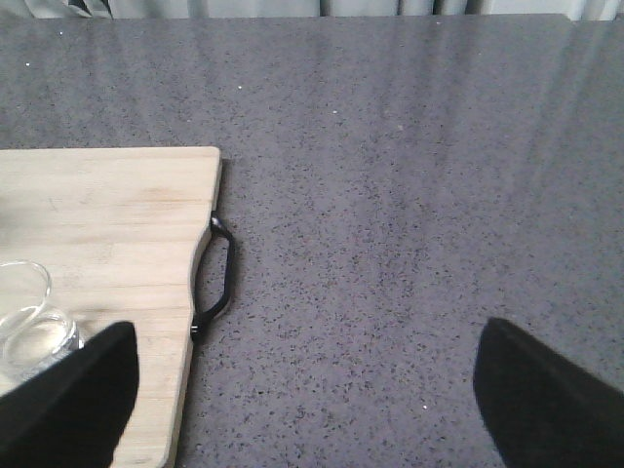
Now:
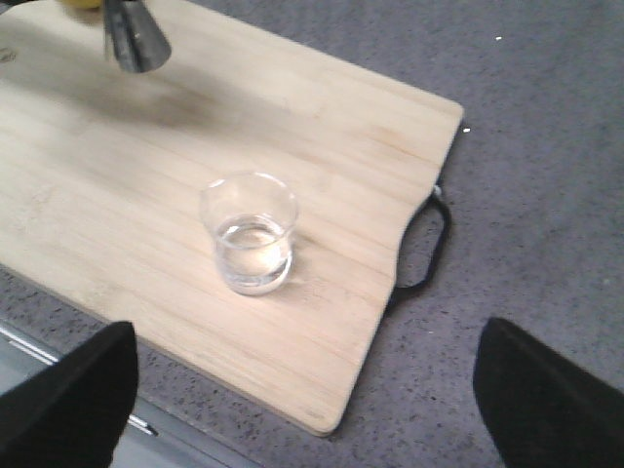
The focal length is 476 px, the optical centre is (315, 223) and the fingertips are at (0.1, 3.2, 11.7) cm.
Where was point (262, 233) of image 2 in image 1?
[45, 324]
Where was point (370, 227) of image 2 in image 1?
[159, 274]
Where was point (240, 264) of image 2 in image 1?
[28, 359]
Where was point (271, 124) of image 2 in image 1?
[39, 226]
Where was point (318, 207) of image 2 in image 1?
[103, 278]
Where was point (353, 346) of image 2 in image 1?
[165, 382]
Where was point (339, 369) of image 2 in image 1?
[156, 408]
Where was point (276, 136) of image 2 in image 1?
[46, 234]
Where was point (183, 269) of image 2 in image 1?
out of view
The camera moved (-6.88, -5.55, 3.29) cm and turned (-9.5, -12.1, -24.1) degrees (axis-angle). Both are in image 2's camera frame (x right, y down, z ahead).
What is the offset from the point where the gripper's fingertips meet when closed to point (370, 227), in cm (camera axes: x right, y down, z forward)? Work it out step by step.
In image 1: (159, 274)
Lens distortion: small
With the camera's turn undone = (159, 274) rotated by (9.5, 12.1, 24.1) degrees = (271, 151)
Shift in x = 271 - 370 = -99 px
Pixels from centre = 271 - 315 = -44 px
Depth = (focal length * move right - pixels from centre * move ahead) / shift = (476 * (-6.88) - (-44) * 3.29) / (-99) = (-3274.88 - (-144.76)) / (-99) = -3130.12 / (-99) = 31.6 cm
Right of the camera = (x - centre x) * depth / focal length = (370 - 315) * 31.6 / 476 = 3.7 cm
Down from the camera = (y - centre y) * depth / focal length = (227 - 223) * 31.6 / 476 = 0.3 cm
From the fingertips = (right, down, depth) - fingertips = (3.7, 0.3, 31.6) - (0.1, 3.2, 11.7) = (3.6, -2.9, 19.9) cm
Between the fingers? no
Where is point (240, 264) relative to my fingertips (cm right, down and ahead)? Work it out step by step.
In image 1: (28, 359)
Lens distortion: small
With the camera's turn undone = (28, 359) rotated by (9.5, 12.1, 24.1) degrees = (141, 176)
Shift in x = 141 - 240 = -99 px
Pixels from centre = 141 - 315 = -174 px
Depth = (focal length * move right - pixels from centre * move ahead) / shift = (476 * (-6.88) - (-174) * 3.29) / (-99) = (-3274.88 - (-572.46)) / (-99) = -2702.42 / (-99) = 27.3 cm
Right of the camera = (x - centre x) * depth / focal length = (240 - 315) * 27.3 / 476 = -4.3 cm
Down from the camera = (y - centre y) * depth / focal length = (264 - 223) * 27.3 / 476 = 2.4 cm
From the fingertips = (right, down, depth) - fingertips = (-4.3, 2.4, 27.3) - (0.1, 3.2, 11.7) = (-4.4, -0.8, 15.6) cm
Between the fingers? no
